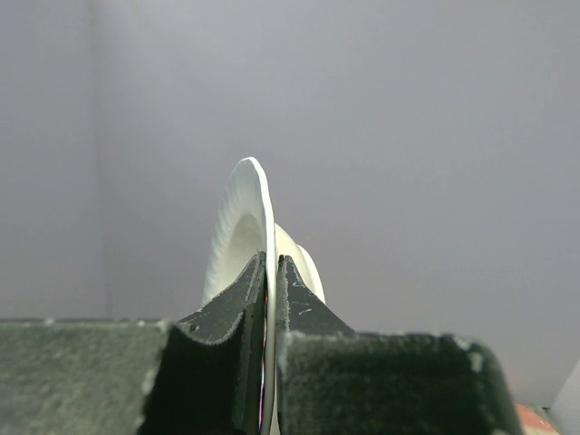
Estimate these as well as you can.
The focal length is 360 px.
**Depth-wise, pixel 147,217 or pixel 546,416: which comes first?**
pixel 147,217

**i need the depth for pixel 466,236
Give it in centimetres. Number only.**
76.3

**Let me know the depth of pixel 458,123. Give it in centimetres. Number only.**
66.2

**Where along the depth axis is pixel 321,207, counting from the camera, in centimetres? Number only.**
71.9

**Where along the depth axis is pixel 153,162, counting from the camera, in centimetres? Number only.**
66.5

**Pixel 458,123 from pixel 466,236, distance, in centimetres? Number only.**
24.7

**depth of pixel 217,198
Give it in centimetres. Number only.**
70.0

